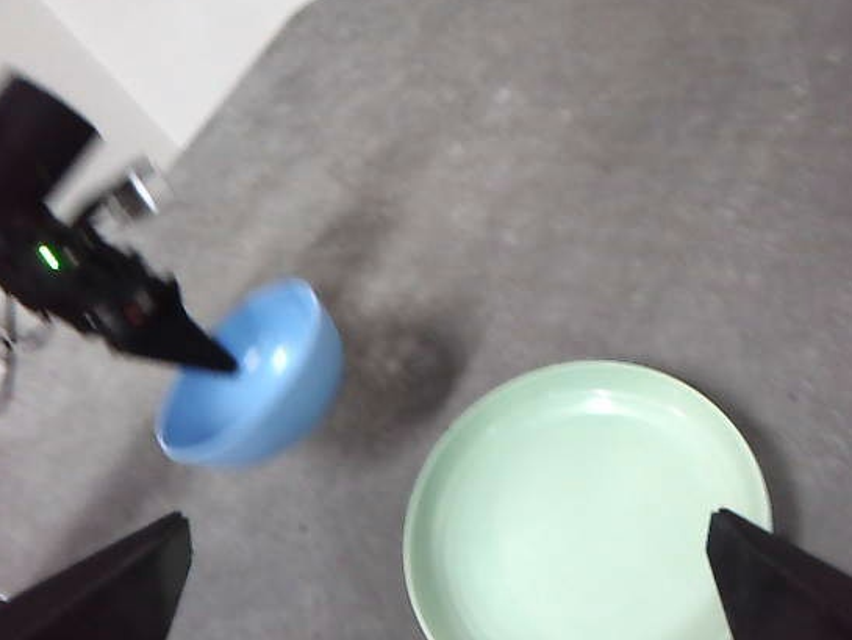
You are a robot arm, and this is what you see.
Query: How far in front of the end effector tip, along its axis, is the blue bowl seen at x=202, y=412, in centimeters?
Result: 34 centimeters
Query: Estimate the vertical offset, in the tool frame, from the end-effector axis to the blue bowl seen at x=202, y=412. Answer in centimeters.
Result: 14 centimeters down
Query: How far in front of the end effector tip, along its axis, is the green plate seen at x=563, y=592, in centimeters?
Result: 21 centimeters
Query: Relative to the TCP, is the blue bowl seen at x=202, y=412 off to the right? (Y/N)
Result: N
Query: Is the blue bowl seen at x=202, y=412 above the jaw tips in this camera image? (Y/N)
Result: Y
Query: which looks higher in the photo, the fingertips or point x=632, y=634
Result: the fingertips
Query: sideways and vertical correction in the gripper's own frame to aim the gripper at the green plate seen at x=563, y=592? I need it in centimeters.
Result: 6 centimeters to the right, 18 centimeters down
